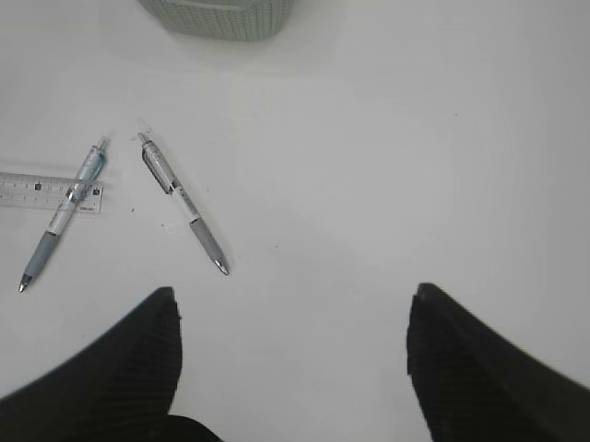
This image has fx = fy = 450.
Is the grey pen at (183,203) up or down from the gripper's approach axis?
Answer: Down.
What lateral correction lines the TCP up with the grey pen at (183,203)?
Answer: Left: 9.1 centimeters.
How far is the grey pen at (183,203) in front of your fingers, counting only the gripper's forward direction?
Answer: Approx. 26.6 centimeters.
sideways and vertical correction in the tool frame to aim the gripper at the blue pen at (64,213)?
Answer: Left: 19.4 centimeters, down: 9.8 centimeters.
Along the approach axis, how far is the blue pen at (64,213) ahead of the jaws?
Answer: Approx. 26.3 centimeters.
